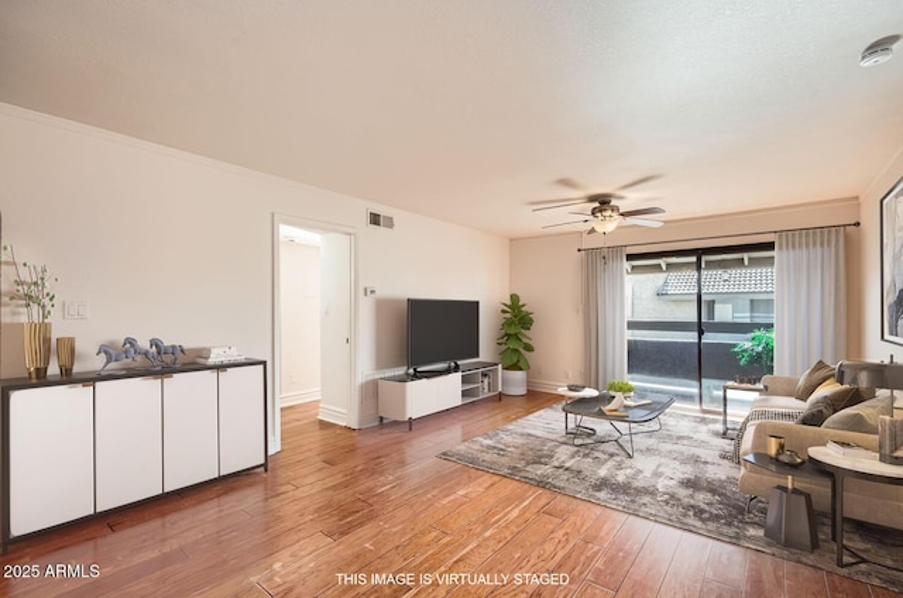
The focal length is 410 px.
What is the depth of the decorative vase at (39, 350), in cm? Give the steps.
Edges: (37, 321), (37, 379)
True size ≈ 34.7 cm
Size in the image = 379 − 321 = 58 px
Distance from the camera = focal length × true size / size in the image = 410 × 34.7 / 58 = 245.3 cm
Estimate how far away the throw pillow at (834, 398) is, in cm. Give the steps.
Edges: (805, 411), (860, 388)
True size ≈ 42.1 cm
Size in the image = √((860 − 805)² + (411 − 388)²) = 60 px
Distance from the camera = focal length × true size / size in the image = 410 × 42.1 / 60 = 287.7 cm
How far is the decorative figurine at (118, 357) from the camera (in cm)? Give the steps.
Edges: (96, 356), (129, 345)
True size ≈ 23.4 cm
Size in the image = √((129 − 96)² + (356 − 345)²) = 35 px
Distance from the camera = focal length × true size / size in the image = 410 × 23.4 / 35 = 274.1 cm
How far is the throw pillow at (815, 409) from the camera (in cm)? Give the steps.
Edges: (827, 395), (799, 424)
True size ≈ 26.4 cm
Size in the image = √((827 − 799)² + (424 − 395)²) = 40 px
Distance from the camera = focal length × true size / size in the image = 410 × 26.4 / 40 = 270.6 cm
